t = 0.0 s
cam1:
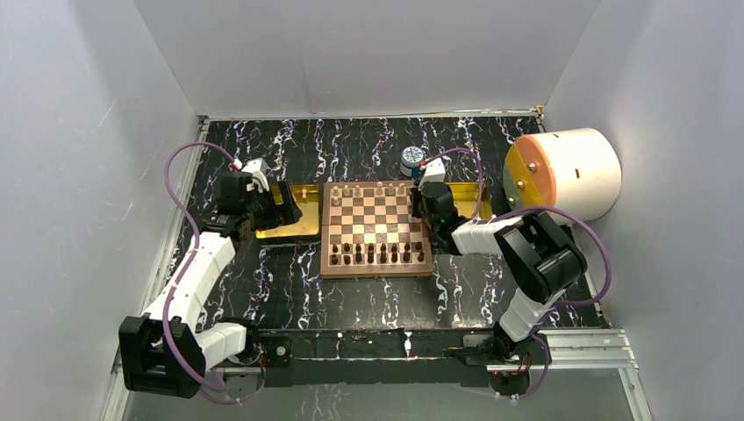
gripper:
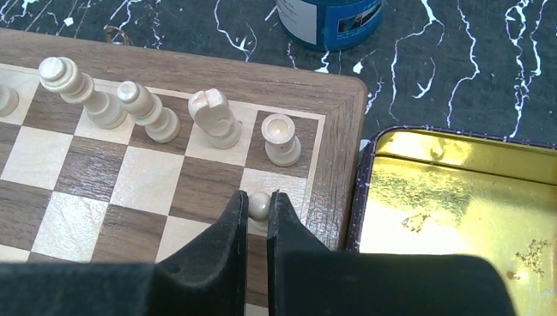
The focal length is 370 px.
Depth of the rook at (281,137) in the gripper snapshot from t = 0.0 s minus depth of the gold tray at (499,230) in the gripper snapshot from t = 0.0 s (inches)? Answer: -1.2
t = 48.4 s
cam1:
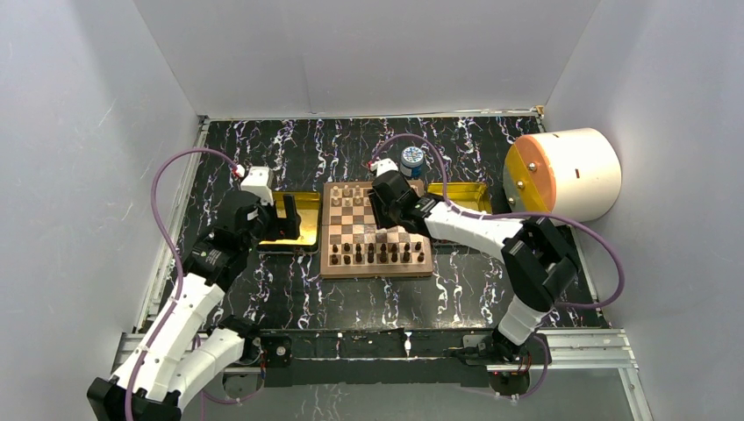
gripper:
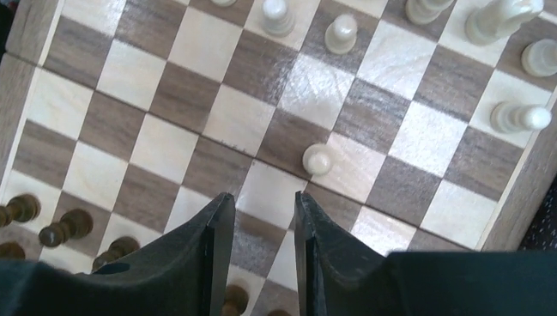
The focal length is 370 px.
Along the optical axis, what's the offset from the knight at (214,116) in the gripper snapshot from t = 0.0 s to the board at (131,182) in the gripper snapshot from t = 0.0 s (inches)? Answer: 1.0
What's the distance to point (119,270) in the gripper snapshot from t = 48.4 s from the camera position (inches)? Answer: 2.8
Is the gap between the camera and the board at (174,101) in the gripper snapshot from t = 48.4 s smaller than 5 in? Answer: no
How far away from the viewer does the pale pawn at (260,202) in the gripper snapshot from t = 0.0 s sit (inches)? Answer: 6.4
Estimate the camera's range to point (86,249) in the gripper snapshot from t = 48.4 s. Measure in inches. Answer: 8.2
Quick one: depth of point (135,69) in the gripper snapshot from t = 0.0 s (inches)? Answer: 7.8
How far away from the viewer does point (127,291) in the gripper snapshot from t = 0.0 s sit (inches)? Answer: 1.4
